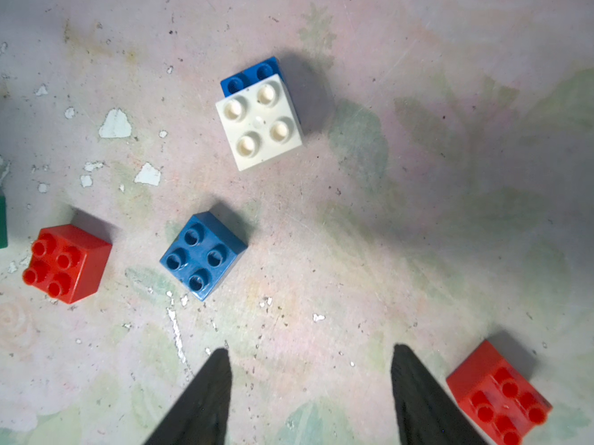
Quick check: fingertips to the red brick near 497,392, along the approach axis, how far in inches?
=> The along-axis distance from the fingertips to the red brick near 497,392 works out to 1.1 inches.
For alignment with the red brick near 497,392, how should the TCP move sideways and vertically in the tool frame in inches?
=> Getting the TCP in line with the red brick near 497,392 takes 3.7 inches to the right and 2.5 inches down.
